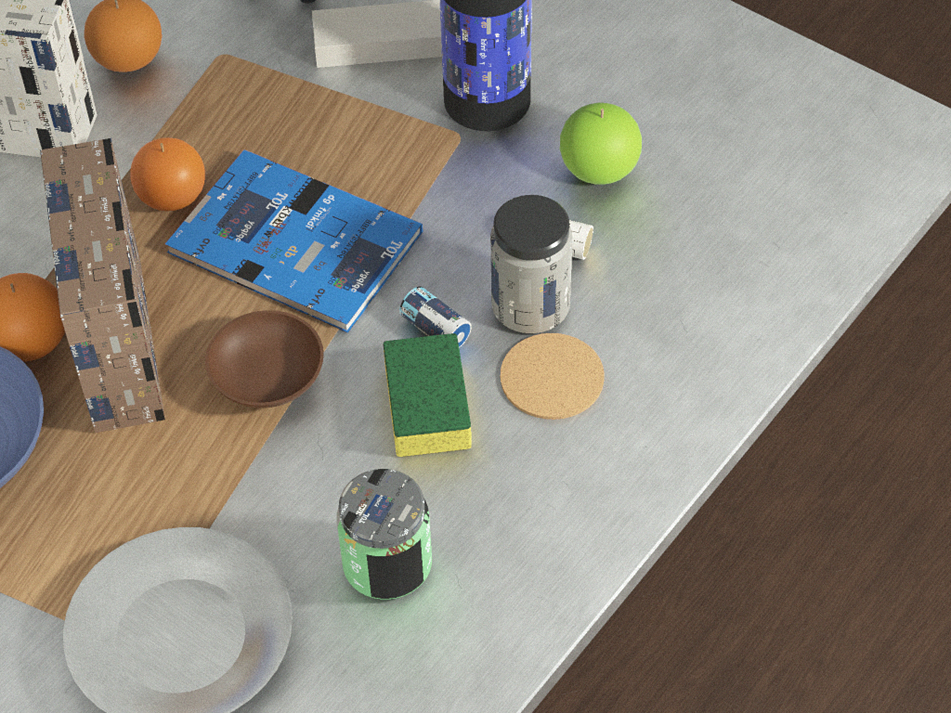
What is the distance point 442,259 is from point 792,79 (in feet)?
1.388

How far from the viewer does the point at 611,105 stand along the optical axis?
6.330ft

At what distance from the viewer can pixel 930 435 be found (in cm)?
263.4

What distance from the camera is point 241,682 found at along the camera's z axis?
1625 millimetres

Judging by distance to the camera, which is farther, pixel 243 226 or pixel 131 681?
pixel 243 226

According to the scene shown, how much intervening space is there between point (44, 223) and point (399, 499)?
531 mm

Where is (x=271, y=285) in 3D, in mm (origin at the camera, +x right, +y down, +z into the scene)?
(-190, -66, 1872)

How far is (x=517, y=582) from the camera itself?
1.693 meters

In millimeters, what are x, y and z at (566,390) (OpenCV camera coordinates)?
(82, 31, 1807)

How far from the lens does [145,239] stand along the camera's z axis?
6.316 ft

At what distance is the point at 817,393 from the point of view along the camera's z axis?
8.788 ft

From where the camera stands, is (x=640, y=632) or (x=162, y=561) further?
(x=640, y=632)

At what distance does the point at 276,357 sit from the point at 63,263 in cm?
23.5

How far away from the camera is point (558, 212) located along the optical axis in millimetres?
1780

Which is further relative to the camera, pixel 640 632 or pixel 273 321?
pixel 640 632

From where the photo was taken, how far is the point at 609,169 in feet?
6.281

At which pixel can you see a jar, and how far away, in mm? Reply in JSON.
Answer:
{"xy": [530, 264], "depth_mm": 1767}

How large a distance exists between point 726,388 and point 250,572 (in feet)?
1.509

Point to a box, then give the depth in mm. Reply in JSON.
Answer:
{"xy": [101, 285], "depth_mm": 1670}
